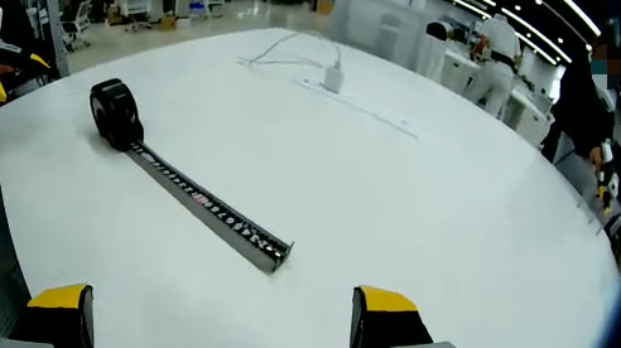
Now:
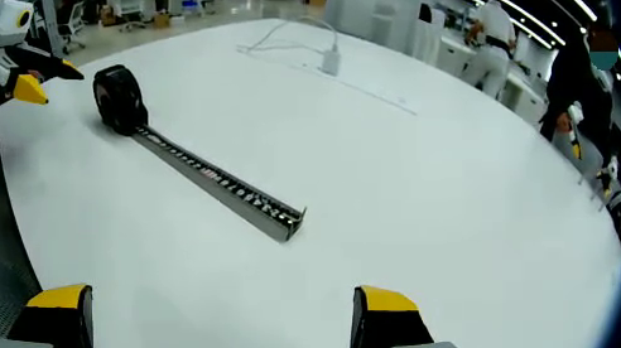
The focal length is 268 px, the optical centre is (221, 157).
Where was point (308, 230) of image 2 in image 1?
[295, 263]
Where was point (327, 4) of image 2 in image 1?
[333, 14]
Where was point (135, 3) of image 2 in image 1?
[142, 3]
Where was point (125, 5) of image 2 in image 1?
[132, 5]
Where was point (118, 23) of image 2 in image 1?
[124, 22]
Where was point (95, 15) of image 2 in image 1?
[102, 14]
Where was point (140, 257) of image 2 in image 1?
[128, 281]
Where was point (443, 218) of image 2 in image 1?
[434, 251]
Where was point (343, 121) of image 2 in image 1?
[341, 145]
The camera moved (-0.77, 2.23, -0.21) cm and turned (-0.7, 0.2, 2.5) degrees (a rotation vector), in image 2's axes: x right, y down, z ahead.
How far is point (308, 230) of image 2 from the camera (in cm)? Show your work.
In image 1: (295, 263)
Lens distortion: too large to triangulate
Depth: about 21.3 cm
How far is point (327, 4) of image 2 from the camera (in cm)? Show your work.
In image 1: (333, 14)
Lens distortion: too large to triangulate
Depth: about 101.4 cm
